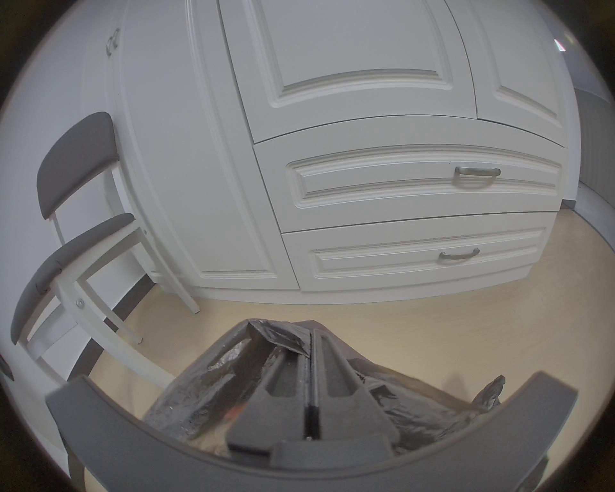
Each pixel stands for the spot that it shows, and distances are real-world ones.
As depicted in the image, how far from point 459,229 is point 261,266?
18.68 inches

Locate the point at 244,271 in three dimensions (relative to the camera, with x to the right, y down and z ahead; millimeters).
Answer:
(-179, 73, 455)

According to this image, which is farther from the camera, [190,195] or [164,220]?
[164,220]

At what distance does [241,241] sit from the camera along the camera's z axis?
388 mm

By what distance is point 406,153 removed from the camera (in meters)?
0.224

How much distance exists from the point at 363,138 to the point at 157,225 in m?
0.609

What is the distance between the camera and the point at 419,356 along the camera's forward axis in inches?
11.47

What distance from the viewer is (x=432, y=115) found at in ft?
0.585

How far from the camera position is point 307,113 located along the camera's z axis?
218mm

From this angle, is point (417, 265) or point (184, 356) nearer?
point (417, 265)

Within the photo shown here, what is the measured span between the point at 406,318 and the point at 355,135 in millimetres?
440

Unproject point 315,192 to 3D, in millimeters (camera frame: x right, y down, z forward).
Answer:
(15, -97, 292)

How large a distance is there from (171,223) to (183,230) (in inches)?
1.87

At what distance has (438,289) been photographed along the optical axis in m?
0.379

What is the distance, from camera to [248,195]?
316mm

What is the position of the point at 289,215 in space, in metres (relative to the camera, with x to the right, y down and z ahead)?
(-0.036, -0.061, 0.326)

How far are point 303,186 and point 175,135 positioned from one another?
308mm

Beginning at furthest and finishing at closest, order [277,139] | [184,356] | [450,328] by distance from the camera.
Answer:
[184,356] → [450,328] → [277,139]

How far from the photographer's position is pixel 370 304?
0.449m

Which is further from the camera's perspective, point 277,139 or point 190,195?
point 190,195

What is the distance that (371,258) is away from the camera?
0.349 meters

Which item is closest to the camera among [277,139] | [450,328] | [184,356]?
[277,139]
